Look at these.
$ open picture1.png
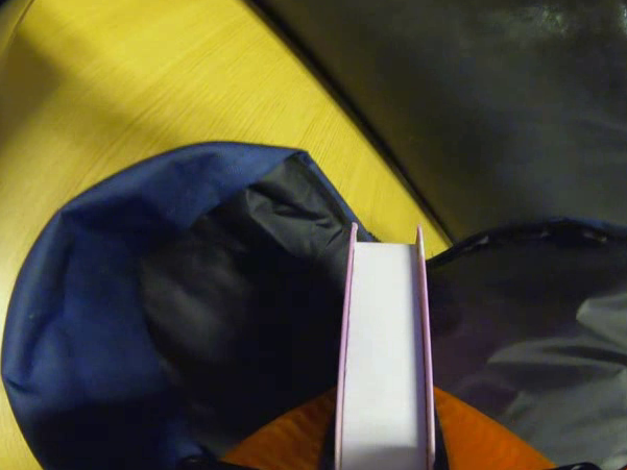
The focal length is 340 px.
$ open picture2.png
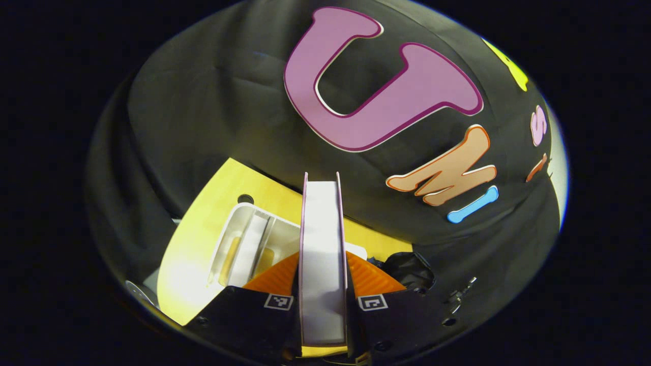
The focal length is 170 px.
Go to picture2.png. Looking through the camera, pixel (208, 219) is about 38 cm away.
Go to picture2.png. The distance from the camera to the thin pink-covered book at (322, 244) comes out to 12 cm.
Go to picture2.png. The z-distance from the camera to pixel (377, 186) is 43 cm.
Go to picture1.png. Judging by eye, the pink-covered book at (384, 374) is 11 cm from the camera.
